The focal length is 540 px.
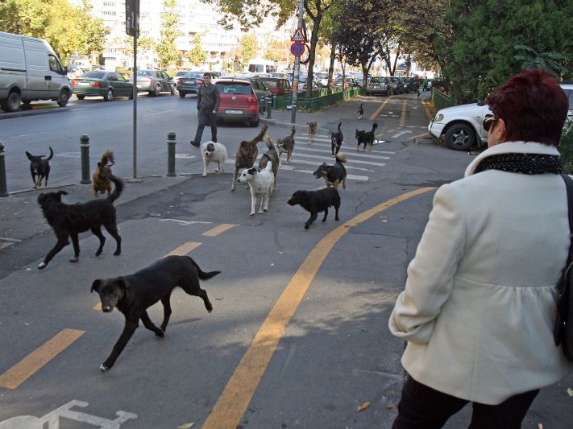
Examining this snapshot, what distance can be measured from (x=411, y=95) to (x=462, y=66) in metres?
40.1

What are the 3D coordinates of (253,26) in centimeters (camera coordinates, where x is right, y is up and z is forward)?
(-222, 1266, 3596)

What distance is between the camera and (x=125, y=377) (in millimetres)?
3869

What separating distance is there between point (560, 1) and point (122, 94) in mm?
23417

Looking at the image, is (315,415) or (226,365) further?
(226,365)

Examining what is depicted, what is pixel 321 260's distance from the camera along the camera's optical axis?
645 cm

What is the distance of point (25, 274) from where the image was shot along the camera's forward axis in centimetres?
582

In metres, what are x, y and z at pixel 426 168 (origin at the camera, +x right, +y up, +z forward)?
(3.74, 1.22, 14.22)

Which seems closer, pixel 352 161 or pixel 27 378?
pixel 27 378

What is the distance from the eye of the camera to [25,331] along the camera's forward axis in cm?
453

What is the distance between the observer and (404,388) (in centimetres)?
229

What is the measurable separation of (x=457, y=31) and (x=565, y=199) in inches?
824

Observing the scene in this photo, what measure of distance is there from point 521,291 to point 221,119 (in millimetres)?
20320

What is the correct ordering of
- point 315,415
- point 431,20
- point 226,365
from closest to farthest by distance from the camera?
point 315,415, point 226,365, point 431,20

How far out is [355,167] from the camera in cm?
1397

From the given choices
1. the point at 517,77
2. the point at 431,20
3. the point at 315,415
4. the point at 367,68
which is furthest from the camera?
the point at 367,68

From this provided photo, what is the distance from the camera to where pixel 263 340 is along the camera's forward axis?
442 centimetres

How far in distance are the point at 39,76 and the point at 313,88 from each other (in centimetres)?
2230

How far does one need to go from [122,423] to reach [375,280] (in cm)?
326

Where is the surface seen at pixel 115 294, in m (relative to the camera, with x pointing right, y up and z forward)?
(-1.22, -0.58, 3.84)

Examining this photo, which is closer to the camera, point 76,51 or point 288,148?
point 288,148

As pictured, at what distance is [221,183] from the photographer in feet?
36.6

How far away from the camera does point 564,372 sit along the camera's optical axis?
2070 mm
